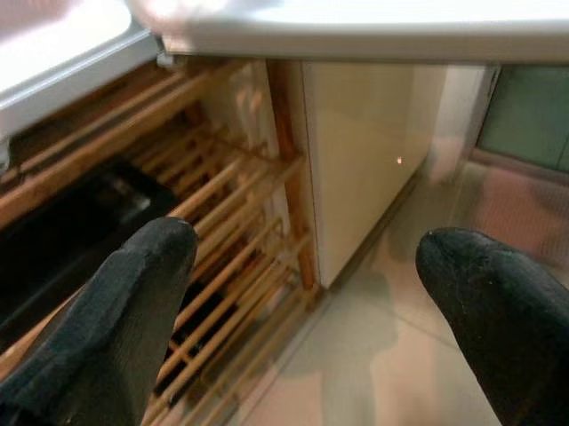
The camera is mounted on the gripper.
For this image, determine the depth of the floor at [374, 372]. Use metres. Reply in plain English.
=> I'd estimate 0.741 m.
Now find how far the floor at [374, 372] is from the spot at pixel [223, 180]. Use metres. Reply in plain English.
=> Roughly 0.522 m in a straight line.
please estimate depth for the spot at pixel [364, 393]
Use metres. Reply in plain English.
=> I'd estimate 0.718 m.
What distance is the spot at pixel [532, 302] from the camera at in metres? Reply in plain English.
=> I'd say 0.063 m.
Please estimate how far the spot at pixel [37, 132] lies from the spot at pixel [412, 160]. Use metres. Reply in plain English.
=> I'd say 0.762 m.
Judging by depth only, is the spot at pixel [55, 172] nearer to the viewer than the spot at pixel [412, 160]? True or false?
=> True
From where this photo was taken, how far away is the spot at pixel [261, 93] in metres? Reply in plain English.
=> Estimated at 0.459 m.
